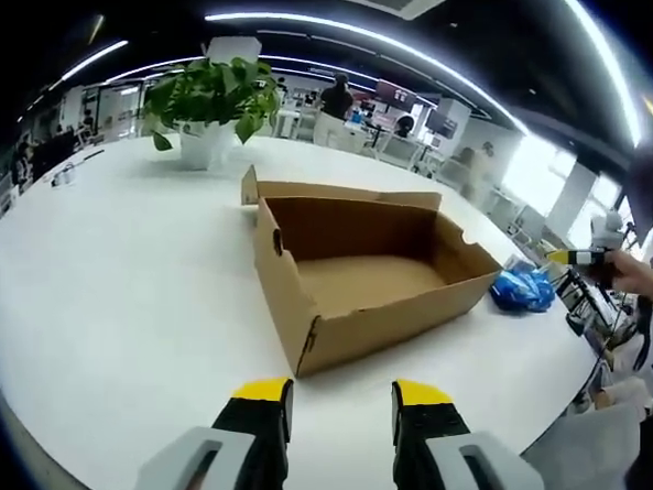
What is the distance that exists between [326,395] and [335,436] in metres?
0.04

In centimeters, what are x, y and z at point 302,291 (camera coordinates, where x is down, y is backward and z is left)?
(2.9, -14.2, 1.5)

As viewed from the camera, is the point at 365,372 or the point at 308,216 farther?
the point at 308,216

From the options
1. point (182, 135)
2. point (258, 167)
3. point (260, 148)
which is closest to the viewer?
point (182, 135)

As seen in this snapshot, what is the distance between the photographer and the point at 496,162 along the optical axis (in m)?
3.79

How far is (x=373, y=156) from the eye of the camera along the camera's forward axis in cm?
264.4

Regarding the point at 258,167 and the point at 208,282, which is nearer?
the point at 208,282

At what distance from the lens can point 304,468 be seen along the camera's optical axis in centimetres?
10.8

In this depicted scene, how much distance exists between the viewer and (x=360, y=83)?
4526mm

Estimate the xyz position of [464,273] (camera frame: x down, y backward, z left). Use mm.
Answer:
(40, -316, -215)

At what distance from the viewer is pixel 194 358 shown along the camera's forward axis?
0.16m

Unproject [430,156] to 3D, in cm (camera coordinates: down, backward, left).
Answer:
(-150.2, -336.6, -166.1)

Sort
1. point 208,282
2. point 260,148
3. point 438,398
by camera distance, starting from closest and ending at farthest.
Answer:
point 438,398
point 208,282
point 260,148

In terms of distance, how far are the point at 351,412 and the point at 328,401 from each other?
2.2 cm

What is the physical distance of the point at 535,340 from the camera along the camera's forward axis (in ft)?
0.91

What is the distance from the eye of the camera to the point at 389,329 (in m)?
0.19

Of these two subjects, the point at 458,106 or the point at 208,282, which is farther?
the point at 458,106

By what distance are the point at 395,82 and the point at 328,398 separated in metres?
6.34

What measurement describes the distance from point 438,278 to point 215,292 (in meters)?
0.33

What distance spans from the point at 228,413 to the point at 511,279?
44.5 cm

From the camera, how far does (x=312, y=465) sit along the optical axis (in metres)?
0.11

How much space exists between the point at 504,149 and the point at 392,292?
5.39 meters

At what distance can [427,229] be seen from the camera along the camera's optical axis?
0.37 m
